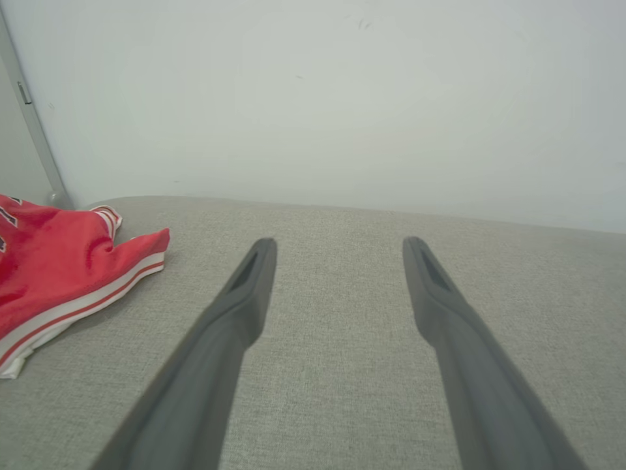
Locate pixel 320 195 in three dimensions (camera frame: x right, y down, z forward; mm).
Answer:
(18, -86, 686)

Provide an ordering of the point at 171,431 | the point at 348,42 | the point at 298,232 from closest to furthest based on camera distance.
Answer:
the point at 171,431, the point at 298,232, the point at 348,42

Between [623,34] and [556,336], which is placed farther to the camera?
[623,34]

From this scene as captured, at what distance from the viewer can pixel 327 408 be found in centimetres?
21.8

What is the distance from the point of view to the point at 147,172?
730mm

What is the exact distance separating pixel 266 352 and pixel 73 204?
0.791 metres

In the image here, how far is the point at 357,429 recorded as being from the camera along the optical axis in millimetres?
206

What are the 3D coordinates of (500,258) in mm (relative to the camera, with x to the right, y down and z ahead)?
(227, 28, 359)

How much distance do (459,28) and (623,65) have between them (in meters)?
0.305

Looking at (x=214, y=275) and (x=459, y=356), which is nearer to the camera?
(x=459, y=356)

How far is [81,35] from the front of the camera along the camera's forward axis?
0.598 m

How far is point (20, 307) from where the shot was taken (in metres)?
0.247

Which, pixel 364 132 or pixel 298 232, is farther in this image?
pixel 364 132

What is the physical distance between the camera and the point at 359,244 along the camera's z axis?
38.2 centimetres

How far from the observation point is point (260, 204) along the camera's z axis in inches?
19.30

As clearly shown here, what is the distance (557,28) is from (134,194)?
2.956 feet

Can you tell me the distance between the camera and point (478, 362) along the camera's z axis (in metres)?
0.059

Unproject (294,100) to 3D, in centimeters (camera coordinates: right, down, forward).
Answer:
(-3.4, -25.3, 59.4)

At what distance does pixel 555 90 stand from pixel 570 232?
0.893 feet

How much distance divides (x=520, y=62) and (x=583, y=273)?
0.383 metres

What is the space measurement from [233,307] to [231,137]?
2.047 ft

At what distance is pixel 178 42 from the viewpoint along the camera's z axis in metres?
0.576

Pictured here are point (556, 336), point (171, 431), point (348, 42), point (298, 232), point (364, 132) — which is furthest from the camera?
point (364, 132)
